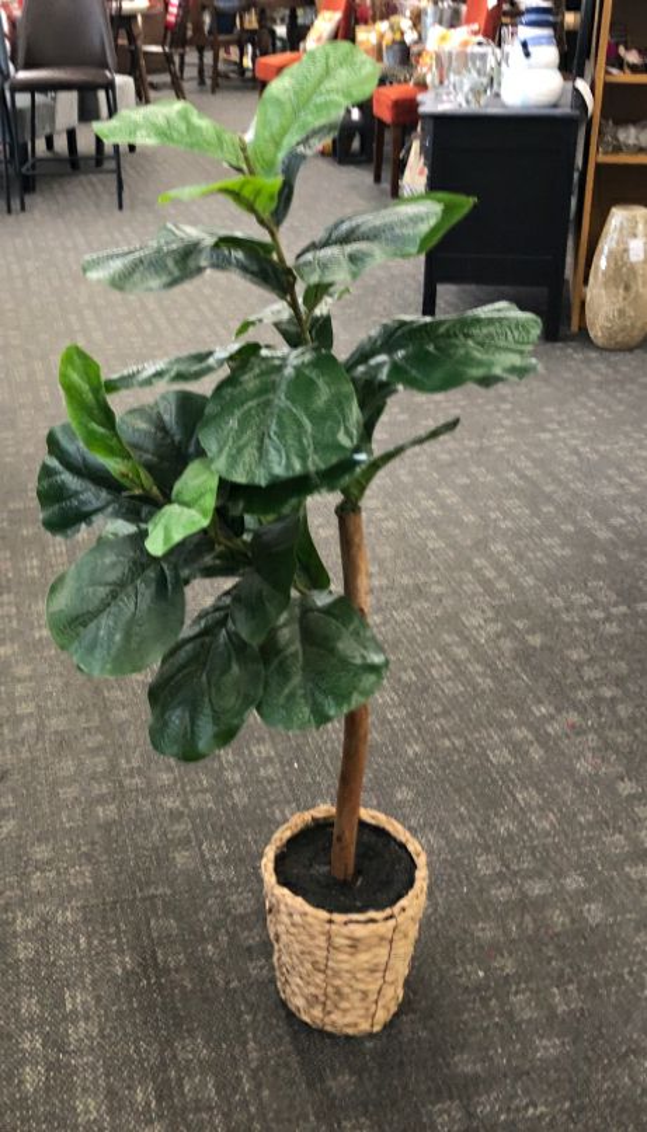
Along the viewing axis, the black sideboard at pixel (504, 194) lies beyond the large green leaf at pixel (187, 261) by two hundred ninety-nine centimetres.
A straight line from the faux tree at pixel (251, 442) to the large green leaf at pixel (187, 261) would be twenty-one centimetres long.
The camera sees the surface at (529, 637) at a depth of three hundred thirty-two centimetres.
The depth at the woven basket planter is two hundred twenty-seven centimetres.
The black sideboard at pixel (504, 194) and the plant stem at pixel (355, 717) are two hundred ninety-five centimetres apart.
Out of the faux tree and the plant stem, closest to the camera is the faux tree.
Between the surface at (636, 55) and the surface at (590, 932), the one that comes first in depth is the surface at (590, 932).
